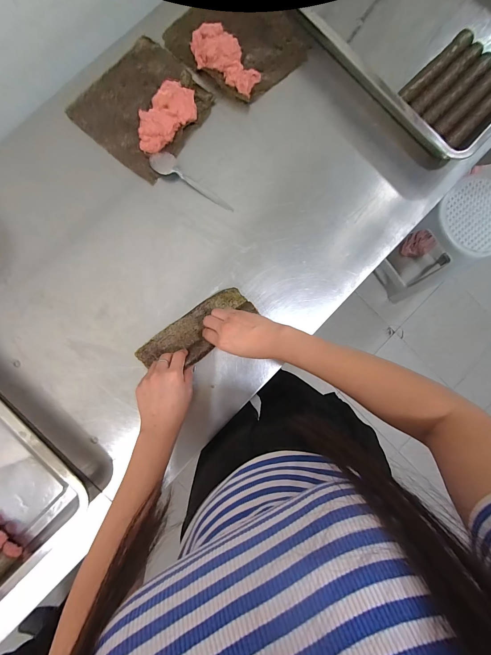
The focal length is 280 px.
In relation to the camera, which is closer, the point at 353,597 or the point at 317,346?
the point at 353,597

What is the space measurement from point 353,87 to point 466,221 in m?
0.681

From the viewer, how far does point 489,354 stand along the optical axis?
4.873 feet

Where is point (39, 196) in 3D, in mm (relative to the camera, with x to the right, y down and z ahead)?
(-339, -215, 458)

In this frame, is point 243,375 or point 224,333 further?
point 243,375

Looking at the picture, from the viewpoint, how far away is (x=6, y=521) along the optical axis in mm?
448

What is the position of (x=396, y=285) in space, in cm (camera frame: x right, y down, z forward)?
(68.6, -19.2, 126.8)

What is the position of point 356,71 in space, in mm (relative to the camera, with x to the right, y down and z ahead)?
(201, -465, 507)

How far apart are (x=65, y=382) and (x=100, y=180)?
1.125ft

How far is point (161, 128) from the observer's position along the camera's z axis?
1.532 feet

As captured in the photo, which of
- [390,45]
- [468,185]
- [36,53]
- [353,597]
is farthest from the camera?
[468,185]

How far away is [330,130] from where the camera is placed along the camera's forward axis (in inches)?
20.53

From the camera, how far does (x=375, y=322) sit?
1315mm

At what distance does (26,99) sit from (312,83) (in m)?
0.506

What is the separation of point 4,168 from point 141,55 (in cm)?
30.4

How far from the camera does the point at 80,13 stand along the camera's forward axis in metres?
0.452

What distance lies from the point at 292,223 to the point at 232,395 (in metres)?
0.320

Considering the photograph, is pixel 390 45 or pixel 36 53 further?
pixel 390 45

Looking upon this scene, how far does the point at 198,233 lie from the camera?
1.578 feet

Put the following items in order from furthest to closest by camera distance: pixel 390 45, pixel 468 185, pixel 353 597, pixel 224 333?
pixel 468 185 > pixel 390 45 > pixel 224 333 > pixel 353 597

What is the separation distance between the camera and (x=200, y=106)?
489mm

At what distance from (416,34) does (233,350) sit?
0.667m

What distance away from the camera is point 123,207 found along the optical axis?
47.5 cm
